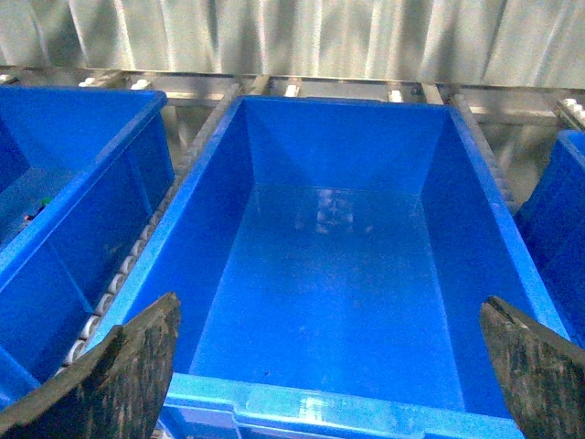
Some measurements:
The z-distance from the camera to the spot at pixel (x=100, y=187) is 46 centimetres.
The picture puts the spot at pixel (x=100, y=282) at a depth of 47 centimetres.
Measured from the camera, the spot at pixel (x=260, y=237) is 60 centimetres away.
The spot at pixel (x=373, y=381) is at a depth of 41 centimetres.
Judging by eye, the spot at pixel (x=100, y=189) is 46 centimetres from the camera.
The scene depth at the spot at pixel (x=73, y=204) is 39 centimetres.
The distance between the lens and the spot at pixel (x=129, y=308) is 29 centimetres.
